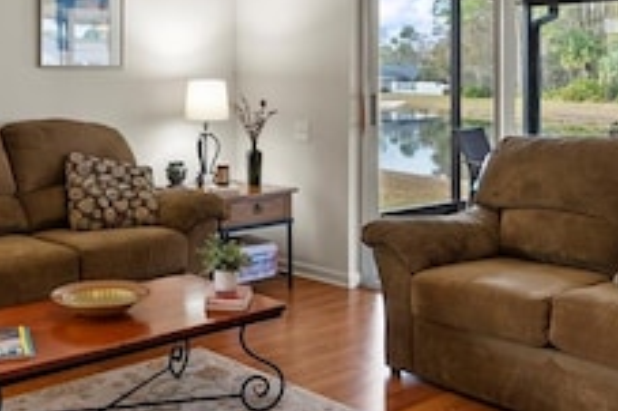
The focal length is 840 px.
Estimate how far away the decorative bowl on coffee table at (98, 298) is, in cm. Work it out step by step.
Edge pixels: (49, 295), (146, 295)
True size ~ 35.7 cm
Apparent size = 146 - 49 = 97 px
Depth = focal length * true size / apparent size = 840 * 35.7 / 97 = 309.2 cm
